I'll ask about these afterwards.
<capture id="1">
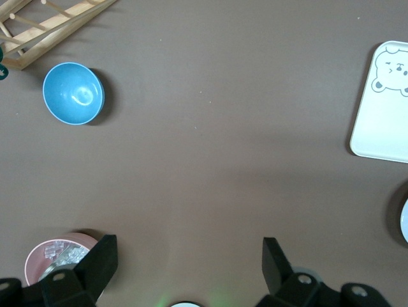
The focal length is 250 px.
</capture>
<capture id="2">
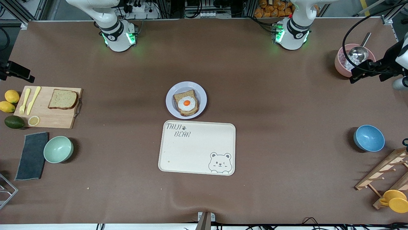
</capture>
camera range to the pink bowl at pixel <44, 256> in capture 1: 0.630m
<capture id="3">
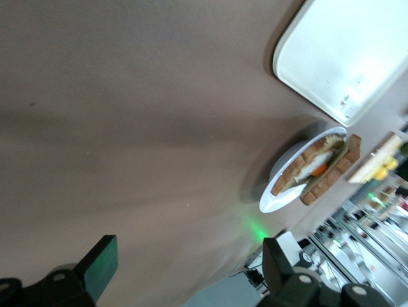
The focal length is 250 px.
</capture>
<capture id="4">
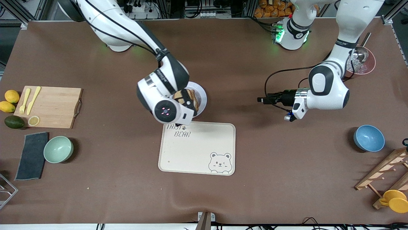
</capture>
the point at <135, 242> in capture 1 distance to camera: 0.673m
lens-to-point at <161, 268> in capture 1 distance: 0.688m
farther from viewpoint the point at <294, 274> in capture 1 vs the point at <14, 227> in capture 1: the point at <14, 227> in capture 1
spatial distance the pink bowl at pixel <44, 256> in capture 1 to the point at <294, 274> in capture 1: 0.717m
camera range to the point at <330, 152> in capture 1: 0.615m
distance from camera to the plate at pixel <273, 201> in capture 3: 0.495m
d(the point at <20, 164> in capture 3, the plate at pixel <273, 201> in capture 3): 0.424m
